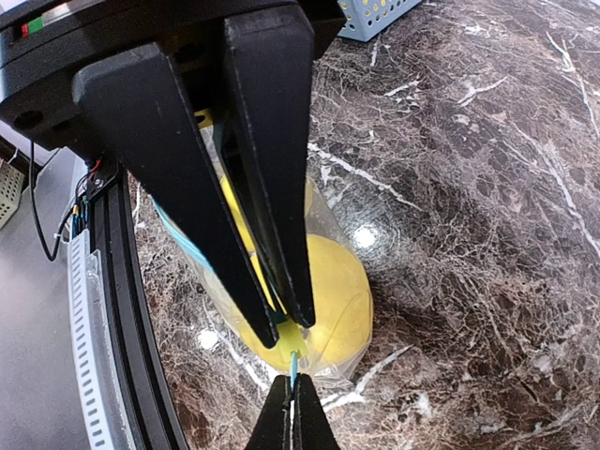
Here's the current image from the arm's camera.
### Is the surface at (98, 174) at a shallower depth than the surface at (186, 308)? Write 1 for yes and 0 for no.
0

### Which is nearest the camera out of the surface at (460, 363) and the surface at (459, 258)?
The surface at (460, 363) is in front.

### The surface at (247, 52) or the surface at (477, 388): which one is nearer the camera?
The closer one is the surface at (247, 52).

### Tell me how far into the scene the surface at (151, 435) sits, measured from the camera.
It's roughly 211 millimeters from the lens.

